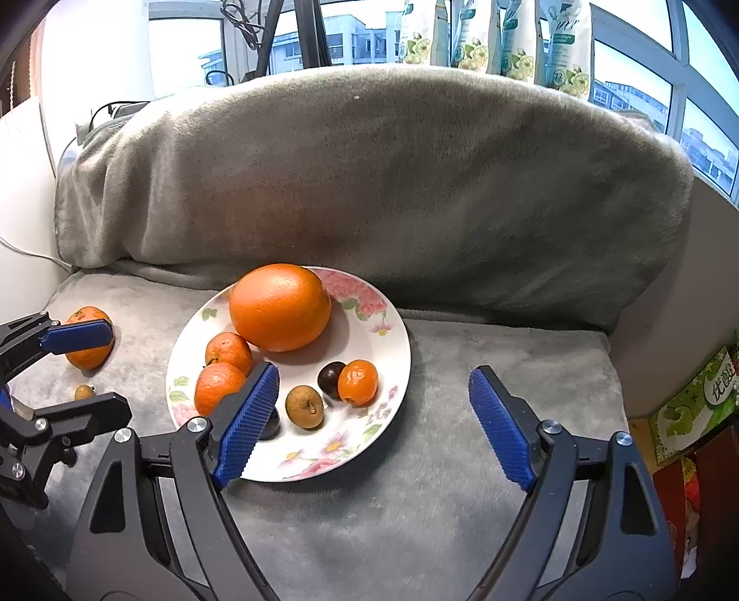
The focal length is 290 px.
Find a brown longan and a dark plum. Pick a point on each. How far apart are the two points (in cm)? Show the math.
Brown longan: at (304, 406), depth ~ 15.9 cm
Dark plum: at (330, 377), depth ~ 17.6 cm
Difference across the image ~ 2.1 cm
Depth difference = 17.6 - 15.9 = 1.7 cm
Distance = sqrt(difference across the image**2 + depth difference**2) = sqrt(2.1**2 + 1.7**2) = 2.7 cm
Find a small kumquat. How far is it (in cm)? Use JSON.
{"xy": [358, 381], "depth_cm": 16.1}
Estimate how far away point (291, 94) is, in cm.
14.7
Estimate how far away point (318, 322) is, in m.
0.20
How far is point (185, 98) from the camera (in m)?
0.17
